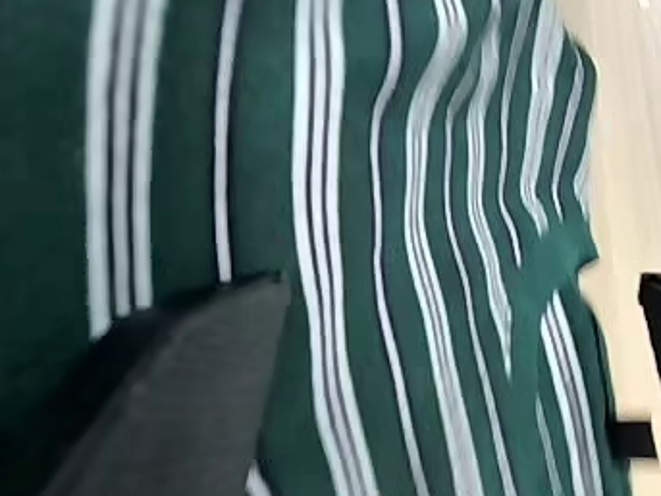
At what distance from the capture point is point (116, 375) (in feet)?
0.219

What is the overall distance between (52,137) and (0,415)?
40 millimetres

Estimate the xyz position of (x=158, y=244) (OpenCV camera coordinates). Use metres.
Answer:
(-0.029, -0.001, 0.104)

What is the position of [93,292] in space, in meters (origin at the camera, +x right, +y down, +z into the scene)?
(-0.036, 0.007, 0.095)

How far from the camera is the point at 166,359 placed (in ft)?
0.229

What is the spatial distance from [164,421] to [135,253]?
0.039 m

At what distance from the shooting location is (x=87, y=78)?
98mm

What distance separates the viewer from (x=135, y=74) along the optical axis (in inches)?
4.12

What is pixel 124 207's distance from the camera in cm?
10.1

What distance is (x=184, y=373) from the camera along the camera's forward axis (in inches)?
2.89

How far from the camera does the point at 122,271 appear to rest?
9.9 cm

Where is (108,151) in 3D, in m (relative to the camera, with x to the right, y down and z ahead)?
(-0.035, -0.016, 0.100)

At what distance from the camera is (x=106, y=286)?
9.7 centimetres

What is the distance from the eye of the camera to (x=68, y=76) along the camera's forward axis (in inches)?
3.79
